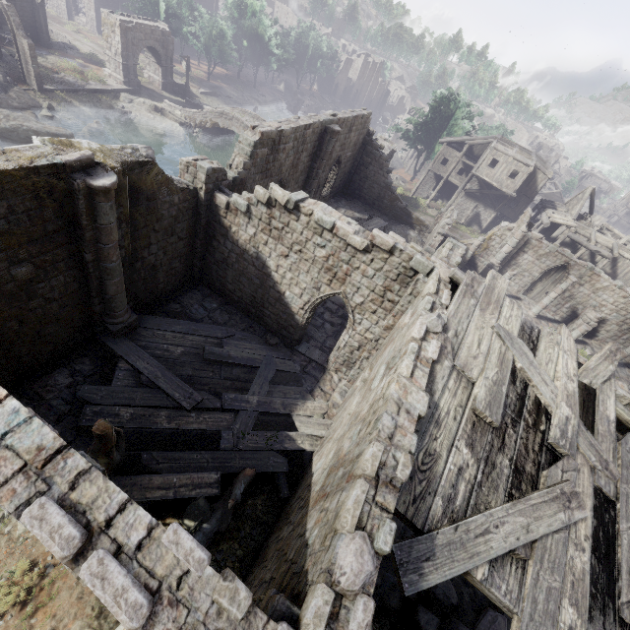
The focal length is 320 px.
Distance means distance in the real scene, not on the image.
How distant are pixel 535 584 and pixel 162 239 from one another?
1380cm

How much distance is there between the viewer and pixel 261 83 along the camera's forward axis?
66.4m

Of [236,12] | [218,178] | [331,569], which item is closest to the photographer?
[331,569]

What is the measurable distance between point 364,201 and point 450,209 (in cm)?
848

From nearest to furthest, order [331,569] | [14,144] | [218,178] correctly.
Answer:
[331,569] < [218,178] < [14,144]

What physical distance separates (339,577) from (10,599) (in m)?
8.39

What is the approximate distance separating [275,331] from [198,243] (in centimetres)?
512

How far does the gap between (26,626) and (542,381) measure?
13001 mm

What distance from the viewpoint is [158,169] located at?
9977mm

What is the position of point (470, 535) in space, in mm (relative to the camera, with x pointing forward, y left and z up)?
(5508, -2711, -3847)

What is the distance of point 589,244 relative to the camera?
31.9m

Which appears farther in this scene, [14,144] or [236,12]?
[236,12]

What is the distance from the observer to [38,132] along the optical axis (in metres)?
23.2

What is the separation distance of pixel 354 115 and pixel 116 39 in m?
32.0

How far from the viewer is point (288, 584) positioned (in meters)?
4.86

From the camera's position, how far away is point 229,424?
10.8 m

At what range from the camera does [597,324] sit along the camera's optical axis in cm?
2548

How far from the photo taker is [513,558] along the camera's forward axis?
5.75 metres

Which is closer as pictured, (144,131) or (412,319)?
(412,319)

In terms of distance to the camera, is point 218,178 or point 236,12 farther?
point 236,12

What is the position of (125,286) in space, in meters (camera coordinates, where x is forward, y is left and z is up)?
(11.01, 6.62, 0.98)

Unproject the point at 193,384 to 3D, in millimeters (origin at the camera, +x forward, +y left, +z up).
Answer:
(11391, 4396, -2509)

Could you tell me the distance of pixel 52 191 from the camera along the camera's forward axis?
7.54 m
